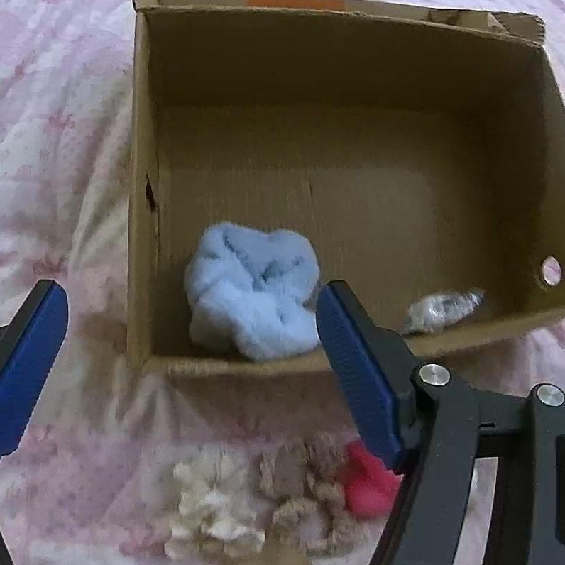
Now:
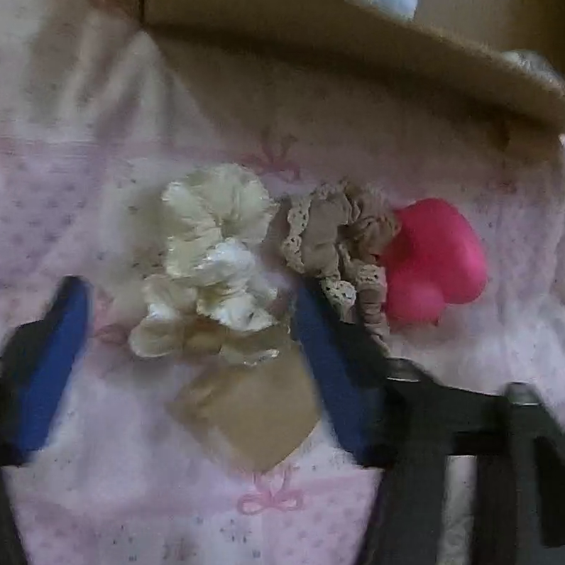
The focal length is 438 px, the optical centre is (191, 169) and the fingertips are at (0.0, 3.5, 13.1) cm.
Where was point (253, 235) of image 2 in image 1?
[231, 484]
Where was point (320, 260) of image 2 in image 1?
[287, 489]
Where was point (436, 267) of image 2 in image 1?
[378, 479]
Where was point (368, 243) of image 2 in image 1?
[325, 470]
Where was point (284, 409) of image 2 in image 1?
out of view
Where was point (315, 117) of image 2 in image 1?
[277, 396]
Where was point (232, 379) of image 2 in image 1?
out of view
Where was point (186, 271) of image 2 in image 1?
[190, 510]
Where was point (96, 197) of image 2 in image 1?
[137, 472]
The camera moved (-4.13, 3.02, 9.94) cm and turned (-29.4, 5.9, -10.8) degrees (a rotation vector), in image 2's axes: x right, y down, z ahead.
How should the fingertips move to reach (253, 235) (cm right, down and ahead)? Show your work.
In image 1: (231, 484)
Lens distortion: significant, but it mostly cancels in the depth
Without the rotation = (231, 484) rotated by (29.4, -5.9, 10.8) degrees = (152, 216)
Shift in x = 152 - 253 = -101 px
Pixels from centre = 152 - 191 = -39 px
Depth = (focal length · move right - pixels from centre · move ahead) / shift = (438 · (-4.13) - (-39) · 9.94) / (-101) = (-1808.94 - (-387.66)) / (-101) = -1421.28 / (-101) = 14.1 cm
Right of the camera = (x - centre x) · depth / focal length = (253 - 191) · 14.1 / 438 = 2.0 cm
Down from the camera = (y - centre y) · depth / focal length = (235 - 169) · 14.1 / 438 = 2.1 cm
From the fingertips = (right, down, depth) - fingertips = (2.0, 2.1, 14.1) - (0.0, 3.5, 13.1) = (2.0, -1.4, 1.0) cm
Would closing now pinch that exact spot? maybe
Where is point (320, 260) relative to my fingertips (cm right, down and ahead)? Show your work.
In image 1: (287, 489)
Lens distortion: significant, but it mostly cancels in the depth
Without the rotation = (287, 489) rotated by (29.4, -5.9, 10.8) degrees = (196, 226)
Shift in x = 196 - 320 = -124 px
Pixels from centre = 196 - 191 = 5 px
Depth = (focal length · move right - pixels from centre · move ahead) / shift = (438 · (-4.13) - 5 · 9.94) / (-124) = (-1808.94 - 49.7) / (-124) = -1858.64 / (-124) = 15.0 cm
Right of the camera ≈ 4.6 cm
Down from the camera ≈ 3.3 cm
From the fingertips = (right, down, depth) - fingertips = (4.6, 3.3, 15.0) - (0.0, 3.5, 13.1) = (4.6, -0.2, 1.9) cm
Would closing now pinch that exact spot? no
